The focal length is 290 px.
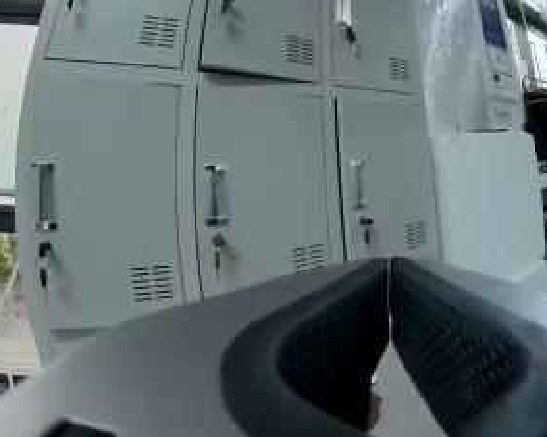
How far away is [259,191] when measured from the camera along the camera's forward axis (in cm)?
58.4

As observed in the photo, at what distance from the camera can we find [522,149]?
76.4cm

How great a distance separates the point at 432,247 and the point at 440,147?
281 millimetres

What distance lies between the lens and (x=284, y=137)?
588mm

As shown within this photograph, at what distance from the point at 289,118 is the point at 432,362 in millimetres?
558

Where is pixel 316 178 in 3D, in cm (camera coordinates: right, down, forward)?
(8.8, -8.3, 62.0)

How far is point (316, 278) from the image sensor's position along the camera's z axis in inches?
4.18

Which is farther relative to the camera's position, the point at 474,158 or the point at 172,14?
the point at 474,158

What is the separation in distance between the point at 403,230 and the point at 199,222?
46.5 cm

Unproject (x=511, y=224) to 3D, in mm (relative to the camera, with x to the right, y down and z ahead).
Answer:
(753, 74, 773)

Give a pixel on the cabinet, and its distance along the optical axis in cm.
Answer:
(218, 131), 54.8 cm

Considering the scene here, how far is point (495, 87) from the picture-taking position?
144.4 centimetres

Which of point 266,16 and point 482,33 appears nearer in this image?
point 266,16

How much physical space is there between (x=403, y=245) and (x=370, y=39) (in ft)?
1.779

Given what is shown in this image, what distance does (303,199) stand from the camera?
614 mm

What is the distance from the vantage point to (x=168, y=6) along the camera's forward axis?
0.506 metres

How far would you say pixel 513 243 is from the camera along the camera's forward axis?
2.567ft

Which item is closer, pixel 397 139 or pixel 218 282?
pixel 218 282
